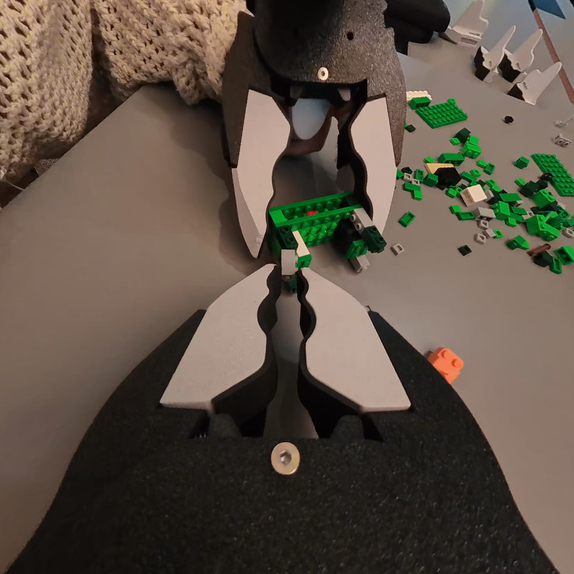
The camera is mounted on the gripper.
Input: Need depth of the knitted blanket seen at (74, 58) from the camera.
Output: The knitted blanket seen at (74, 58) is at a depth of 19.0 cm.
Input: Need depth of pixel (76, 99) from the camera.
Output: Pixel (76, 99) is at a depth of 19.9 cm.
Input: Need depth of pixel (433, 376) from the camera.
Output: Pixel (433, 376) is at a depth of 7.0 cm.
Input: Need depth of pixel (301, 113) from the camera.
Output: Pixel (301, 113) is at a depth of 16.4 cm.
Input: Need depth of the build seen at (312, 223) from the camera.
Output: The build seen at (312, 223) is at a depth of 16.2 cm.
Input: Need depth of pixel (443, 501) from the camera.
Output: Pixel (443, 501) is at a depth of 4.4 cm.
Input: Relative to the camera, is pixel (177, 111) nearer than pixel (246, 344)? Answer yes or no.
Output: No
